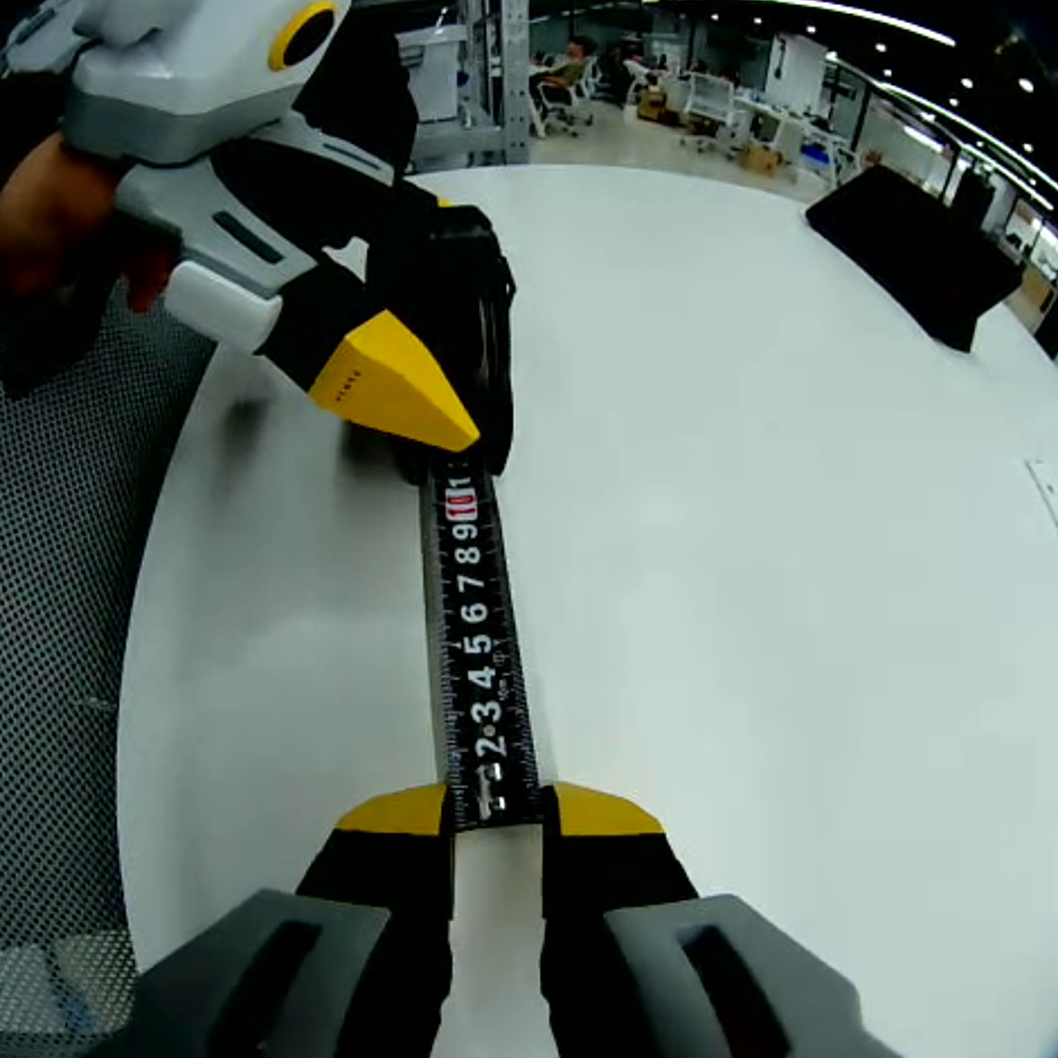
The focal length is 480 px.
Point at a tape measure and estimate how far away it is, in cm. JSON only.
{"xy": [491, 777], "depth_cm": 10.6}
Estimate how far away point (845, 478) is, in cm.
17.7
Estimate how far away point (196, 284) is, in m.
0.10
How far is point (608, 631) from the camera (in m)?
0.15
